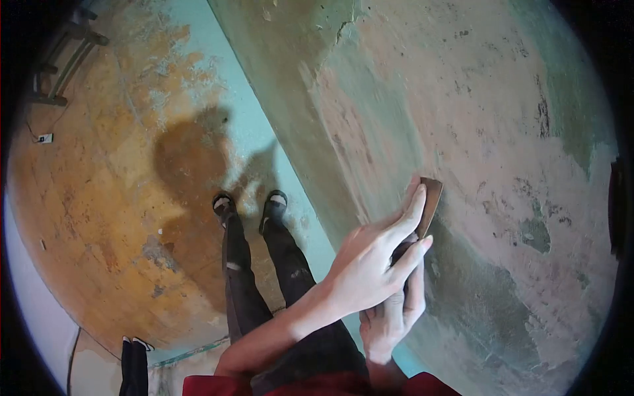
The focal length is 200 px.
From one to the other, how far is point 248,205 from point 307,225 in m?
0.37

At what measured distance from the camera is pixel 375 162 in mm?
293

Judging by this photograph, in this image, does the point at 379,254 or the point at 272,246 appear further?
the point at 272,246

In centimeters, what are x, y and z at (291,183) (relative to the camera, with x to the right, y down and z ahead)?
(-12.7, -13.0, 108.2)

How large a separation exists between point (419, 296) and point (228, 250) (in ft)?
2.11

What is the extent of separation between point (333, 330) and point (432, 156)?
19.26 inches

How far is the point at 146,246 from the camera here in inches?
33.51

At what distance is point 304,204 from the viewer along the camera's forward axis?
3.775 ft

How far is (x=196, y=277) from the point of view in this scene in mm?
1051

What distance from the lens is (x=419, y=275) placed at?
0.20 metres

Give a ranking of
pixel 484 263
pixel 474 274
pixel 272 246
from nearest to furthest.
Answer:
pixel 484 263
pixel 474 274
pixel 272 246

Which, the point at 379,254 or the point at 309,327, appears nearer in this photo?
the point at 379,254

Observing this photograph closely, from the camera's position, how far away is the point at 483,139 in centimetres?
11.0

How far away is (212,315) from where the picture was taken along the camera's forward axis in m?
1.19

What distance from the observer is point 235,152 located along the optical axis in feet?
2.98

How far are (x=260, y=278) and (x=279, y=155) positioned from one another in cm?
75.8

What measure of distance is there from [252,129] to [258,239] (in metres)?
0.62

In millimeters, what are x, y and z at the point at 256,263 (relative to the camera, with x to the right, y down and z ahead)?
(-362, 342, 1181)

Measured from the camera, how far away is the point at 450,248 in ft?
0.72

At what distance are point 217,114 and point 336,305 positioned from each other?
0.96 metres

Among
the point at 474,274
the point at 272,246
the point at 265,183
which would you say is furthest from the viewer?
the point at 265,183

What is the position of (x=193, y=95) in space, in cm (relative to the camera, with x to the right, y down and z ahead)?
(-57.6, -53.3, 72.6)

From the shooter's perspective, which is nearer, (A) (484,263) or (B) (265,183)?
(A) (484,263)
